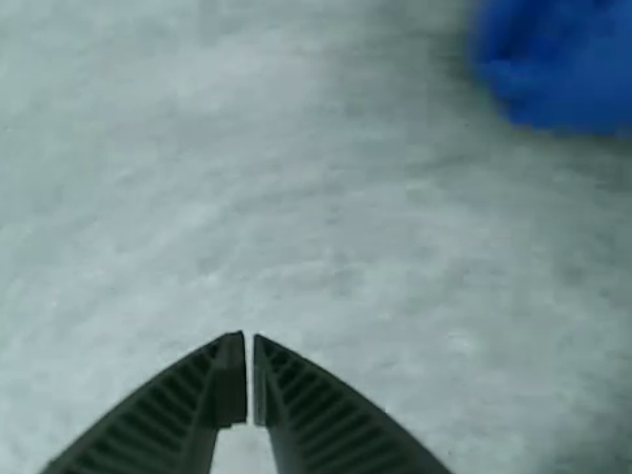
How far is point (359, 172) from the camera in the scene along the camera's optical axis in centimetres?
23.9

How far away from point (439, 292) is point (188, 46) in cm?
14.3

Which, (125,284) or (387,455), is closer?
(387,455)

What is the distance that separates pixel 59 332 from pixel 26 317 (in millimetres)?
17

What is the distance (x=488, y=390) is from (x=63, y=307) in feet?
0.621

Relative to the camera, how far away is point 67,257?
10.16 inches

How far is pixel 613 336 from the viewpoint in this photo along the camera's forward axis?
240mm

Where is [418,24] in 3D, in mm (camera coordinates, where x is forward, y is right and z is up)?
(227, 39, 80)

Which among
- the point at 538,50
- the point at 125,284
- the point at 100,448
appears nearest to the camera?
the point at 100,448

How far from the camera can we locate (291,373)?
11.7 cm

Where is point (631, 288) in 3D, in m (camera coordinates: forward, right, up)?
(0.236, 0.121, -0.020)

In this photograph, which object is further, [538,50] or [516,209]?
[516,209]

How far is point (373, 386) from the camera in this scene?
25.2 centimetres

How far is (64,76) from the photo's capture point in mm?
244

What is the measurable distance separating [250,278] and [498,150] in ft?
0.367

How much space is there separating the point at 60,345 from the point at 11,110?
10.8 centimetres

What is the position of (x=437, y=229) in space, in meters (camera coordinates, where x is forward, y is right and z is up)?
(0.240, 0.048, 0.003)

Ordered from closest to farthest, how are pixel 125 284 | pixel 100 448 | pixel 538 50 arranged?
pixel 100 448 → pixel 538 50 → pixel 125 284

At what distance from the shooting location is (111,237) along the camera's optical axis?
0.835 ft

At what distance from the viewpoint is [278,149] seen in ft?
0.788

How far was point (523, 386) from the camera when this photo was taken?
24.5cm

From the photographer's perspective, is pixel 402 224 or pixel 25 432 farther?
pixel 25 432

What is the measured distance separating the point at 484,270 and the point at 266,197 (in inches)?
3.65
